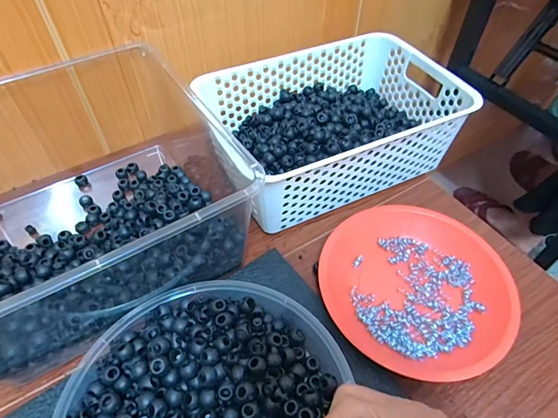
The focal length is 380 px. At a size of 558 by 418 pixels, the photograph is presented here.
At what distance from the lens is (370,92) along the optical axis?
606 millimetres

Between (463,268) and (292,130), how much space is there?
0.840ft

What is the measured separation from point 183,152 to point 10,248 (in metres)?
0.242

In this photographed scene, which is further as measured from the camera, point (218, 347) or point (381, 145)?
point (381, 145)

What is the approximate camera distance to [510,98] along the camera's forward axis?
26.97 inches

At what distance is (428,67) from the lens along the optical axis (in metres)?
0.512

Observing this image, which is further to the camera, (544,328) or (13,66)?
(13,66)

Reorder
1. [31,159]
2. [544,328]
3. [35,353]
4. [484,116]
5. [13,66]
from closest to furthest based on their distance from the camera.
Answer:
[35,353] < [544,328] < [13,66] < [31,159] < [484,116]

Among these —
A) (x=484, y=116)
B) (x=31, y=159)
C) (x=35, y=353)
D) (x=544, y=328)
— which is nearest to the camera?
(x=35, y=353)

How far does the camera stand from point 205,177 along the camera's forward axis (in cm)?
50.8

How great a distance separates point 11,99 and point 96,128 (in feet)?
0.337

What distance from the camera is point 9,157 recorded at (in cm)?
49.2

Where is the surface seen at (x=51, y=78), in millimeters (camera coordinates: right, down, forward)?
(-270, -155, 456)

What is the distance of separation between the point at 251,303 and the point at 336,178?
6.54 inches

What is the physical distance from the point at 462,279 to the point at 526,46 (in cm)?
48.2

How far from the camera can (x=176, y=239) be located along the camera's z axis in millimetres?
408

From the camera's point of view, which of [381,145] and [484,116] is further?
[484,116]

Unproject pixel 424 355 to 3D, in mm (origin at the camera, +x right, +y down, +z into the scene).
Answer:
(137, 138, 362)

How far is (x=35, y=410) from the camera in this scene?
1.101 feet

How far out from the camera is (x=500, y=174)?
1.386 m

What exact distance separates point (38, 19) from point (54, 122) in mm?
125

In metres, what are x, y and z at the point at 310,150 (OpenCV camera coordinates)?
(0.038, -0.071, 0.465)

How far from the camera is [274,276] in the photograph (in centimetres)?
41.6
